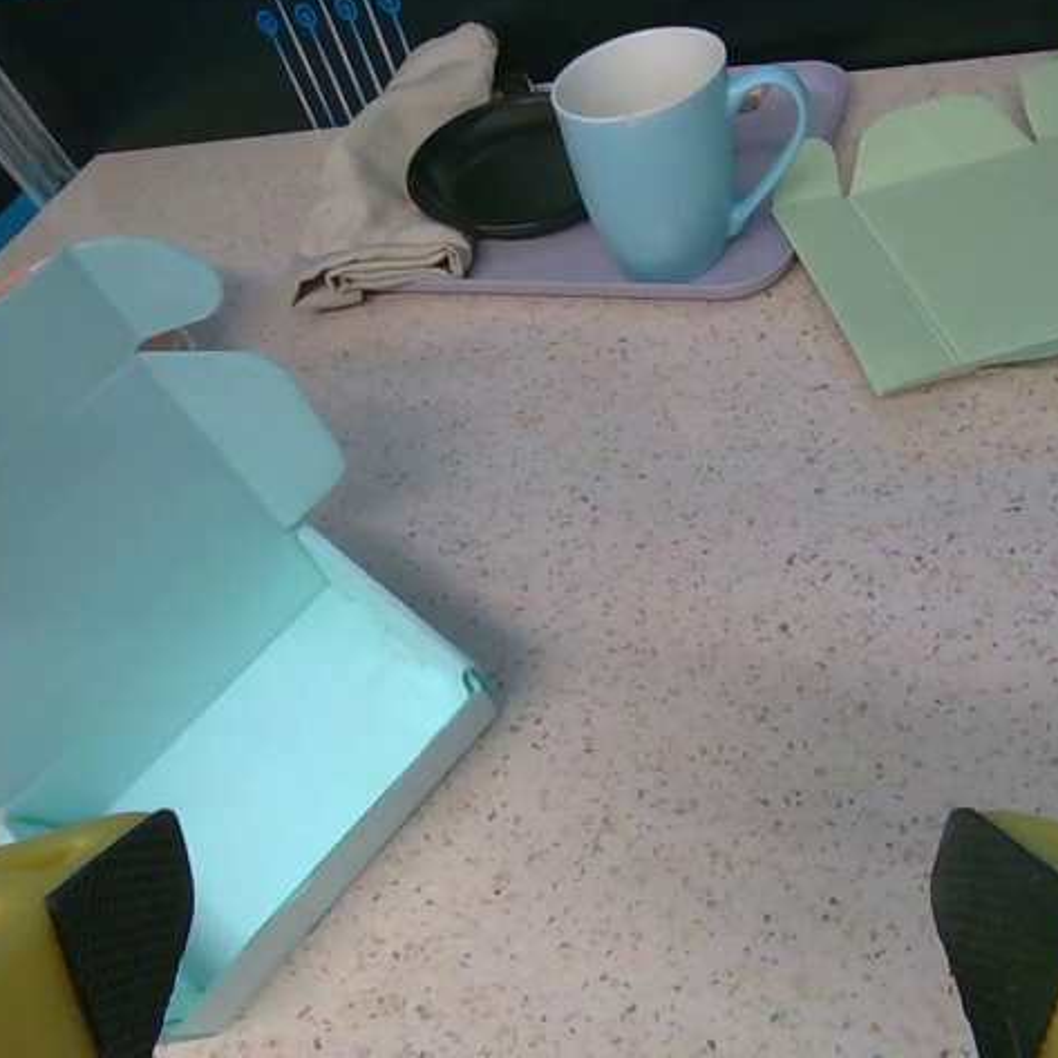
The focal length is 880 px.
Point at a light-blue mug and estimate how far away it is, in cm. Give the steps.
Location: (676, 173)
Edges: (571, 64), (756, 209)
Apparent size = √((756 − 571)² + (209 − 64)²) = 235 px
Actual size ≈ 11.6 cm
Distance from the camera = focal length × actual size / apparent size = 880 × 11.6 / 235 = 43.4 cm
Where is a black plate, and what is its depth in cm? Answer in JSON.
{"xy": [488, 175], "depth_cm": 56.0}
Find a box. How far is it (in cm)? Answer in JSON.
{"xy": [90, 620], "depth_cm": 31.1}
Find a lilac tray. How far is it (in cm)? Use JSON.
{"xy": [569, 262], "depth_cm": 50.6}
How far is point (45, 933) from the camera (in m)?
0.069
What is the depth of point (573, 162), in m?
0.428
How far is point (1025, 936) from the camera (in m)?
0.076
